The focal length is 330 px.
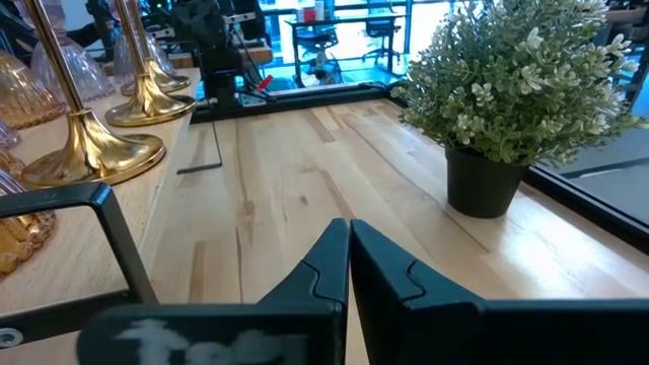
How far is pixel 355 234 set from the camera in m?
0.092

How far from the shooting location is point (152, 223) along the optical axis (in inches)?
5.23

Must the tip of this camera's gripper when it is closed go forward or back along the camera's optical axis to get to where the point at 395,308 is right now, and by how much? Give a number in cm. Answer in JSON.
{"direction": "back", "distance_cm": 4.6}

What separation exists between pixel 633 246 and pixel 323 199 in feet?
1.020

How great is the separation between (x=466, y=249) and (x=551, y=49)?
0.184 m

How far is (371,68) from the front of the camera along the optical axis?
467.7 cm

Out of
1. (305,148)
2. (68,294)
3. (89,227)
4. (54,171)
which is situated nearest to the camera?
(68,294)

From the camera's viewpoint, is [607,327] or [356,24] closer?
[607,327]

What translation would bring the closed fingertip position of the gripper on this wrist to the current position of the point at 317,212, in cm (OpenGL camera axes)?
(-1.5, -1.9, -27.7)

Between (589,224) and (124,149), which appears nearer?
(124,149)

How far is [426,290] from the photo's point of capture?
0.204 feet

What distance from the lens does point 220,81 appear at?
67.5 cm

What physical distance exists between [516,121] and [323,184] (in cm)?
24.4

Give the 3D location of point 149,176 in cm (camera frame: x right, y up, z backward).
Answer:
(-8.6, 0.2, -16.4)

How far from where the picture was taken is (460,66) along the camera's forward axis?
276 mm

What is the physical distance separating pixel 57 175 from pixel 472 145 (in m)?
0.293

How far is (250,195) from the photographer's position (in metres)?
0.430

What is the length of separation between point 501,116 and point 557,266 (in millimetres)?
147

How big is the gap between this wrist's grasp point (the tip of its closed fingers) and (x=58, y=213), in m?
0.125

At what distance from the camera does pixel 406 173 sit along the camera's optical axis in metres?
0.455

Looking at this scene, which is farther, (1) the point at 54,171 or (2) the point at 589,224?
(2) the point at 589,224

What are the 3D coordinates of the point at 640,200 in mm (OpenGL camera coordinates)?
(1678, -105, -1715)

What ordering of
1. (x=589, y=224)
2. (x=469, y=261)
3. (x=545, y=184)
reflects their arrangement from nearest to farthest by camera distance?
(x=469, y=261) < (x=589, y=224) < (x=545, y=184)

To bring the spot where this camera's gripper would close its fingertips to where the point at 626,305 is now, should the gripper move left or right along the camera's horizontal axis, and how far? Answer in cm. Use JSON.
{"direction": "right", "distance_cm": 2.3}

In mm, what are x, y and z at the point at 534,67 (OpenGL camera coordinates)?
(159, 85, -243)

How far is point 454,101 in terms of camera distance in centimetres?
27.3
